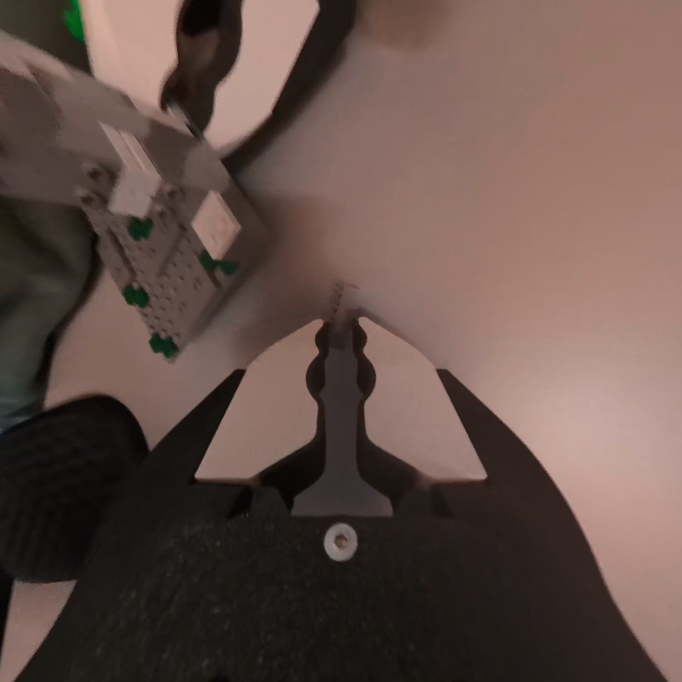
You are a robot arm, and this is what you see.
Relative to the surface at (602,492), the surface at (99,507) is further back by 7.2 cm.
As the crow flies, the surface at (91,672) to the surface at (643,529) is 18.5 cm.
The depth at the surface at (55,172) is 6.7 cm.
Measured in 3D, the distance from the surface at (384,210) to the surface at (55,172) is 12.3 cm.
Straight-line distance, the surface at (99,507) to the surface at (602,492): 29.3 cm.
The camera is separated from the surface at (91,672) by 3.7 cm.
